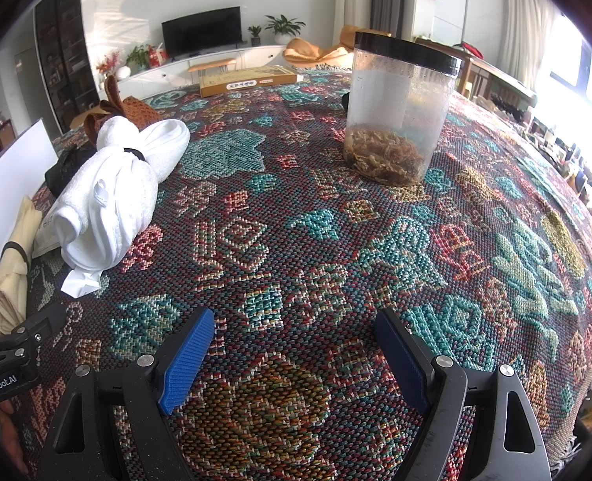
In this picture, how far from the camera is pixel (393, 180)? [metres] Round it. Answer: 0.19
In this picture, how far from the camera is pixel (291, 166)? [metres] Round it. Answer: 0.20
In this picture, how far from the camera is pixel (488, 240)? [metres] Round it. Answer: 0.15
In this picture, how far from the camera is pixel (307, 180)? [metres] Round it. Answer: 0.19
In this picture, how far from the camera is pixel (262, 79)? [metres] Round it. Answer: 0.37
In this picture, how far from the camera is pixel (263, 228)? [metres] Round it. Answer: 0.16
